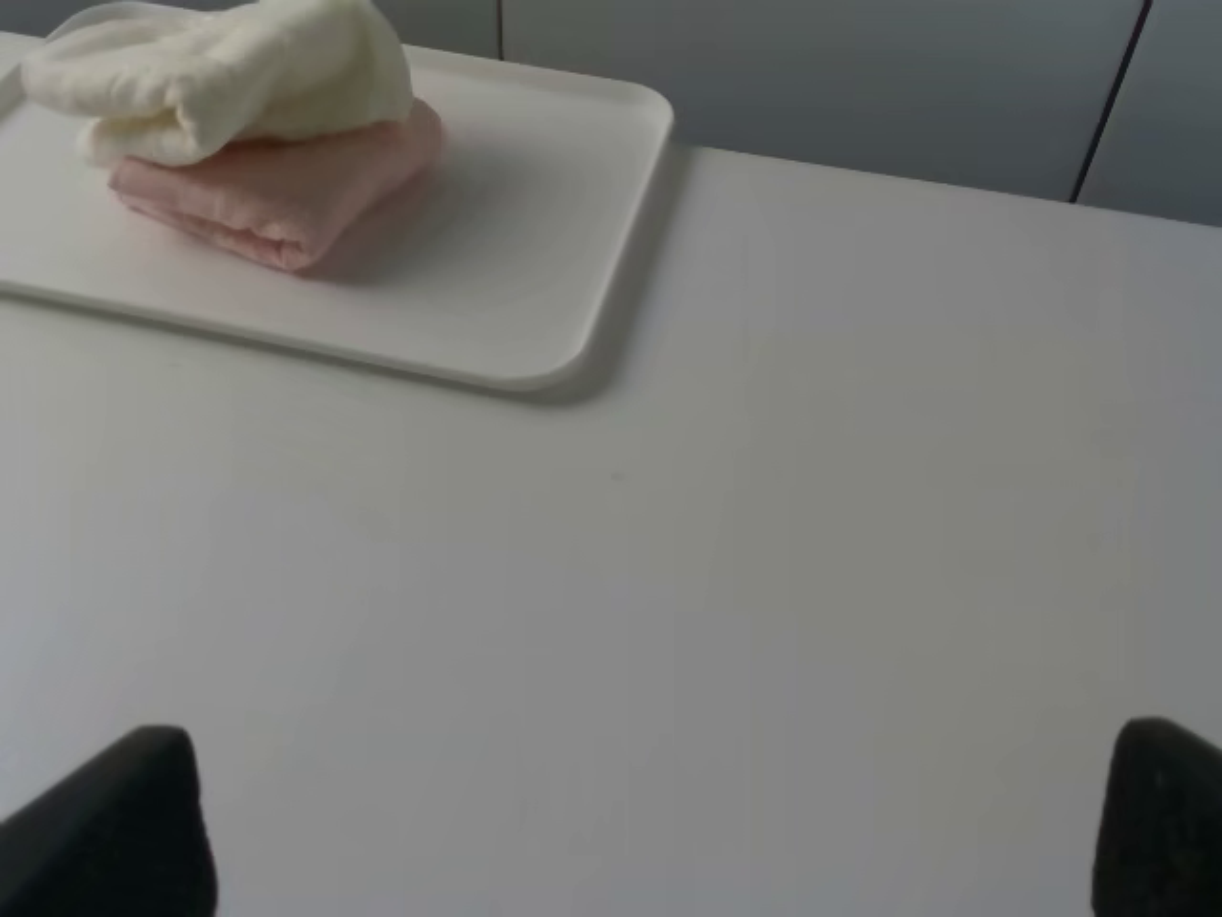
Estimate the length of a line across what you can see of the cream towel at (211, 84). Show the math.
Physical span ≈ 15.7 cm
Endpoints: (50, 107), (403, 57)
Span in pixels = sqrt((403 - 50)^2 + (107 - 57)^2) = 357 px
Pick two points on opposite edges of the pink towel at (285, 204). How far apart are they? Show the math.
Physical span ≈ 6.1 cm
Endpoints: (273, 143), (299, 270)
Span in pixels = sqrt((299 - 273)^2 + (270 - 143)^2) = 130 px
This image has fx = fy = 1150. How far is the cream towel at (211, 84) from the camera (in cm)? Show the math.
Distance = focal length * physical span / span in pixels = 1150 * 15.7 / 357 = 50.6 cm
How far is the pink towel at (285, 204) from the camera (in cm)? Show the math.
Distance = focal length * physical span / span in pixels = 1150 * 6.1 / 130 = 54.0 cm
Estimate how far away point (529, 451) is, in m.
0.49
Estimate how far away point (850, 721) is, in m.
0.41
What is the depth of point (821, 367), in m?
0.53
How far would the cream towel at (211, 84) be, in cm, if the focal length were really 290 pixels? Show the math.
Distance = focal length * physical span / span in pixels = 290 * 15.7 / 357 = 12.8 cm
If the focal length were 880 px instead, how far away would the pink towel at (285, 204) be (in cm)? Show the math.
Distance = focal length * physical span / span in pixels = 880 * 6.1 / 130 = 41.3 cm
